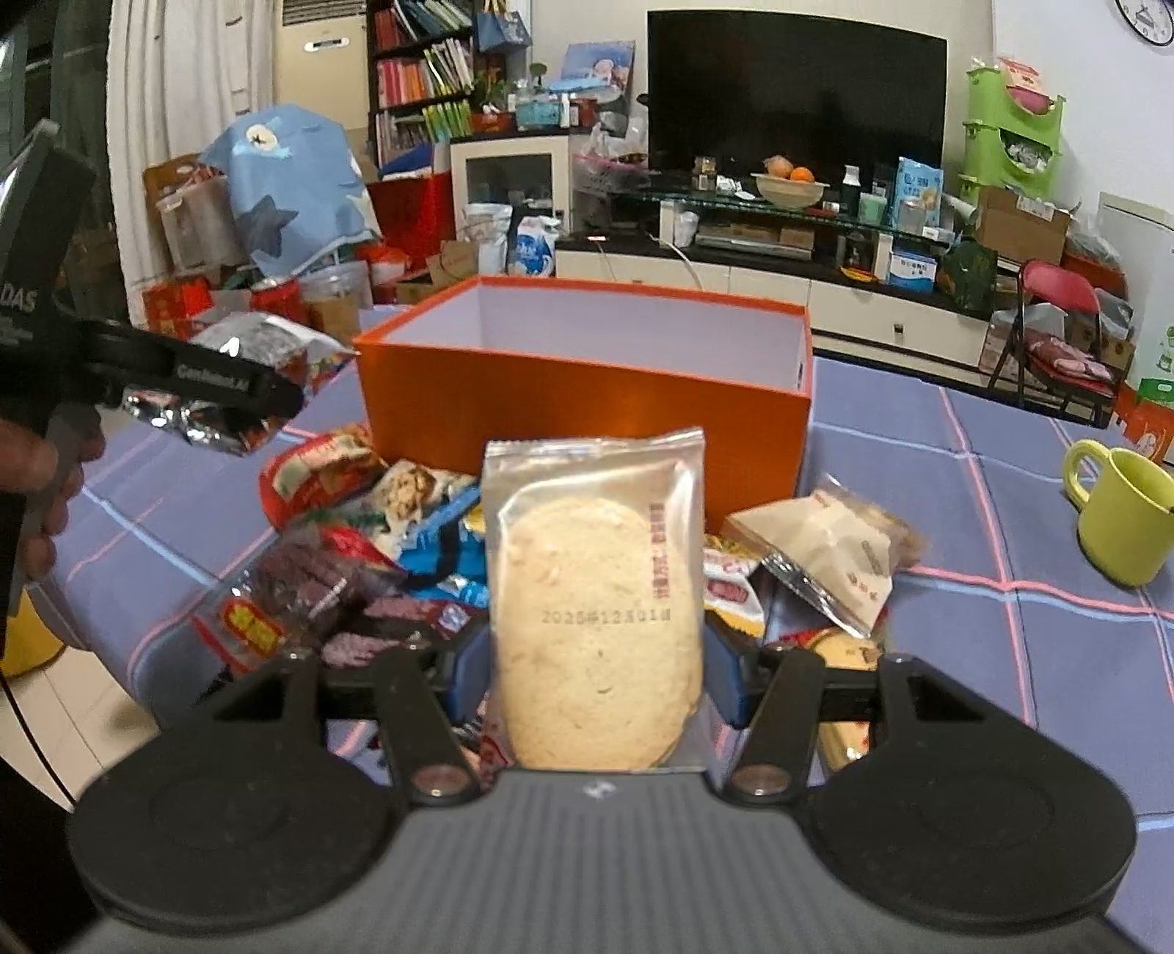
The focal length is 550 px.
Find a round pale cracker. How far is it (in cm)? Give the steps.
Location: (595, 624)
Edge pixels: (490, 604), (703, 599)
Size in pixels = sqrt((703 - 490)**2 + (604 - 599)**2) = 213 px
Actual size ~ 5.1 cm
Depth = focal length * actual size / size in pixels = 550 * 5.1 / 213 = 13.2 cm
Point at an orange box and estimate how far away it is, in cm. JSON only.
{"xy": [588, 397], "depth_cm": 28.8}
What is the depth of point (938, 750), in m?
0.054
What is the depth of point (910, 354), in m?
1.398
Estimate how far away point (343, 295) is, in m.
0.530
